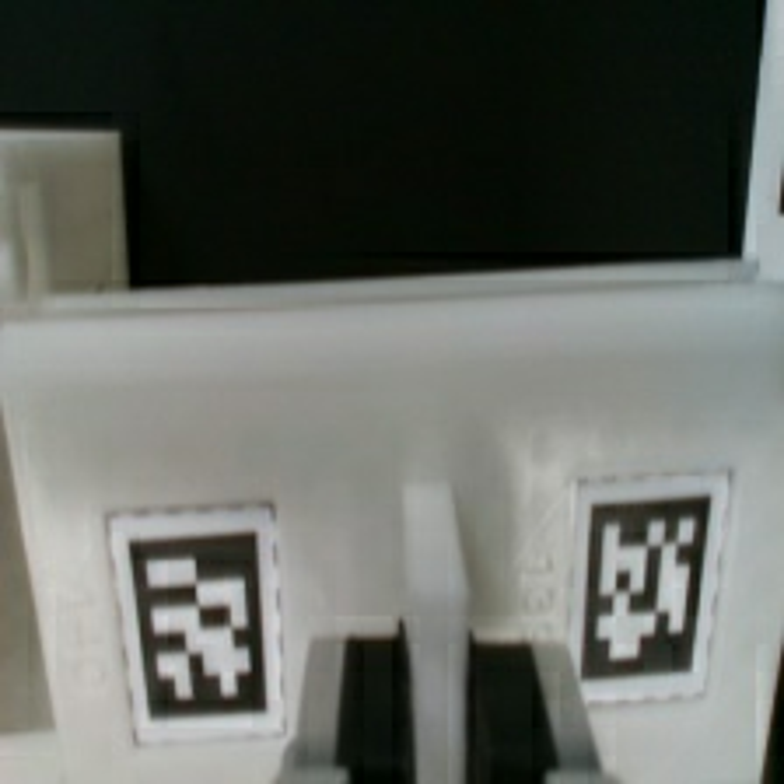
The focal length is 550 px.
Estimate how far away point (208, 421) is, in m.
0.11
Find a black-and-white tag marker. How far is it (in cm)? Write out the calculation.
Location: (201, 603)
Edge pixels: (123, 630), (277, 620)
Size in pixels = sqrt((277 - 123)^2 + (630 - 620)^2) = 154 px
Actual size ≈ 3.2 cm
Depth = focal length * actual size / size in pixels = 550 * 3.2 / 154 = 11.4 cm
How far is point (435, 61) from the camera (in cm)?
14.2
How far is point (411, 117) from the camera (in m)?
0.14
